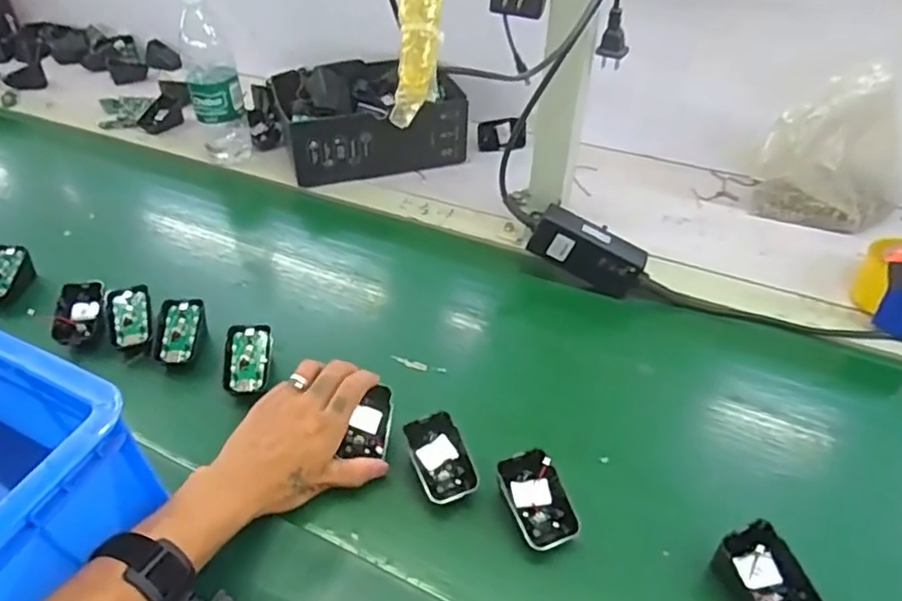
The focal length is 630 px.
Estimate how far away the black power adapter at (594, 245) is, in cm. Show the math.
Edge pixels: (536, 224), (637, 281)
True size ≈ 12.0 cm
Apparent size = √((637 - 536)² + (281 - 224)²) = 116 px
Distance from the camera = focal length × true size / apparent size = 630 × 12.0 / 116 = 65.2 cm
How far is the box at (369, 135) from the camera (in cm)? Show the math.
Edge pixels: (285, 131), (468, 104)
True size ≈ 26.2 cm
Apparent size = √((468 - 285)² + (131 - 104)²) = 185 px
Distance from the camera = focal length × true size / apparent size = 630 × 26.2 / 185 = 89.2 cm
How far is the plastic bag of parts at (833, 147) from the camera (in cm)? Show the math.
Edge pixels: (855, 69), (855, 233)
True size ≈ 18.3 cm
Apparent size = 233 - 69 = 164 px
Distance from the camera = focal length × true size / apparent size = 630 × 18.3 / 164 = 70.3 cm
